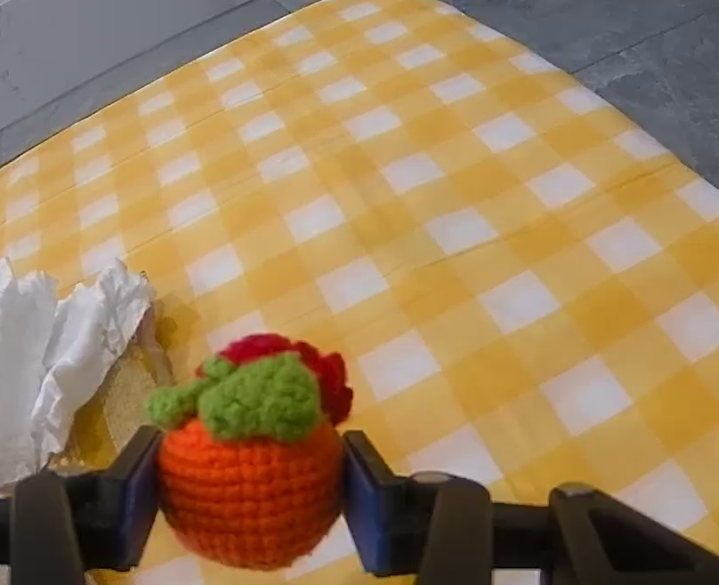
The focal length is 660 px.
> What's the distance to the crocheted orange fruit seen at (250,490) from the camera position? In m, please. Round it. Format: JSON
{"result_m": 0.11}
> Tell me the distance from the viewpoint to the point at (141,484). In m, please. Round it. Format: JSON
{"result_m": 0.10}
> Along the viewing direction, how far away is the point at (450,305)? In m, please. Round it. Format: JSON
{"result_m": 0.29}
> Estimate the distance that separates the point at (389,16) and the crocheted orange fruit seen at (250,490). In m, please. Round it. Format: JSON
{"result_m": 0.44}
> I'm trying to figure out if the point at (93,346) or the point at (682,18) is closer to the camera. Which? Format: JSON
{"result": "point at (93,346)"}
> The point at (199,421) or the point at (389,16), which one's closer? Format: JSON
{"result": "point at (199,421)"}
